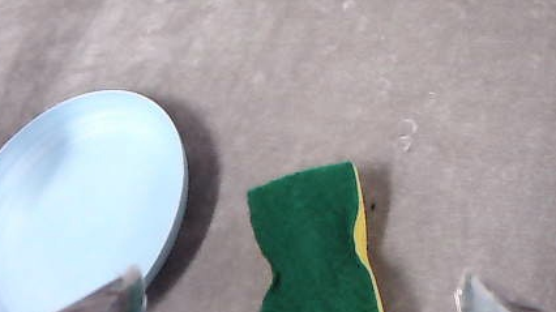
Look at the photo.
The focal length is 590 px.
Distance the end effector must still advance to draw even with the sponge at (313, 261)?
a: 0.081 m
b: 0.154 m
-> b
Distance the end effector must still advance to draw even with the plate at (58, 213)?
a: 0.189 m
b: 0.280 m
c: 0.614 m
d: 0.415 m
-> b
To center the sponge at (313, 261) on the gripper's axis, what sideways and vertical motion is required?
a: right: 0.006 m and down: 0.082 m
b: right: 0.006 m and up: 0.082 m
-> a
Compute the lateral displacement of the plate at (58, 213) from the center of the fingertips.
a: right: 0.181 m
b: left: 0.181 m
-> b
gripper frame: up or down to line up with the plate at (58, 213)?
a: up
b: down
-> b
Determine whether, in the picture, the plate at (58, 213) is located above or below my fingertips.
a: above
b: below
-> a
